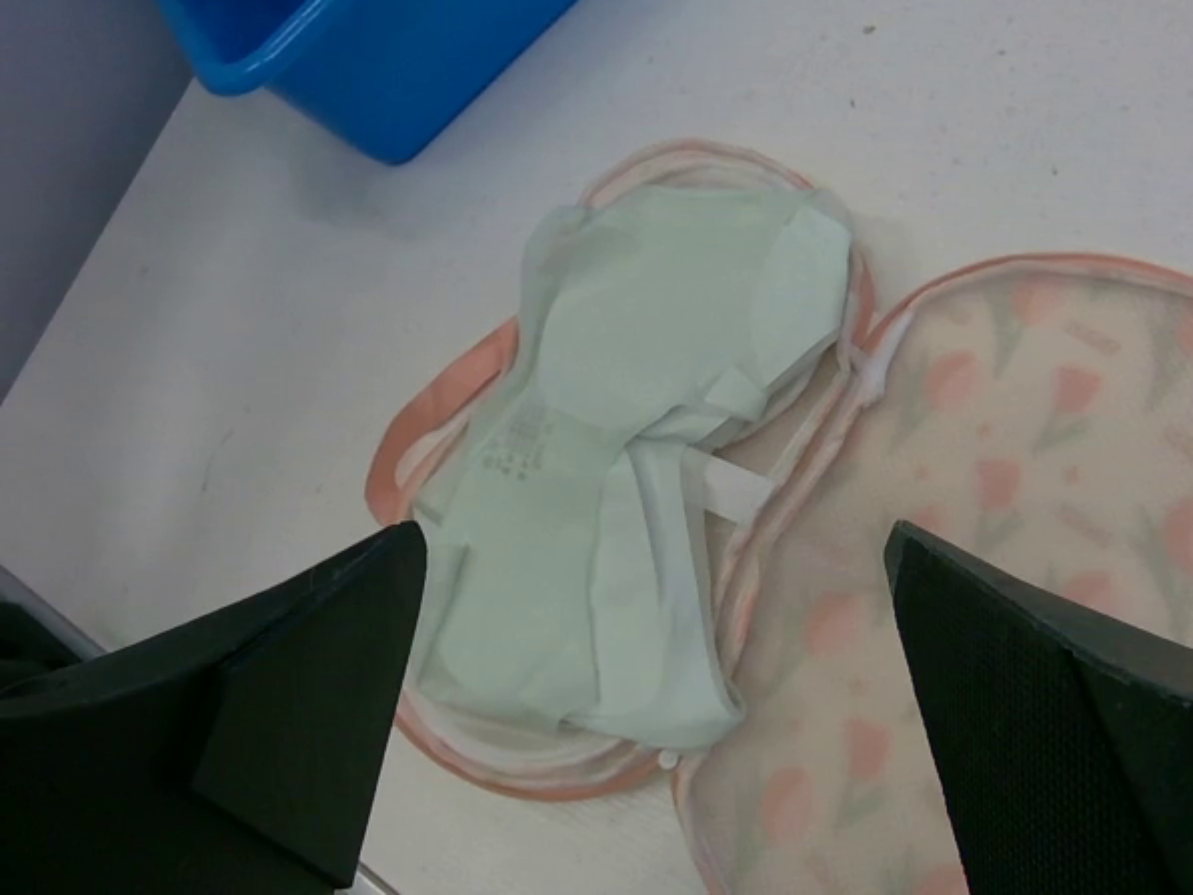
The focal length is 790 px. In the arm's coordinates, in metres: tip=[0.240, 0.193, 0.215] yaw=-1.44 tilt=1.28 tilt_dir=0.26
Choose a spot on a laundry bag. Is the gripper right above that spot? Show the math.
Laundry bag: at (1041, 475)
Going straight down, the gripper lands at: (841, 636)
Offset right in the image: about 0.084 m
Offset up in the image: about 0.058 m
Image right, in the arm's axes = (cos(yaw), sin(yaw)) = (cos(-1.44), sin(-1.44)) = (0.130, -0.991)
Image up, in the arm's axes = (-sin(yaw), cos(yaw)) = (0.991, 0.130)
Move = offset right * image right + offset up * image up = 0.084 * (0.130, -0.991) + 0.058 * (0.991, 0.130) = (0.068, -0.076) m
New position = tip + move = (0.240, 0.193) + (0.068, -0.076) = (0.308, 0.117) m
Length of the move = sqrt(0.068^2 + (-0.076)^2) = 0.102 m
Lined up (within 0.02 m)? 0.102 >= 0.02, so no
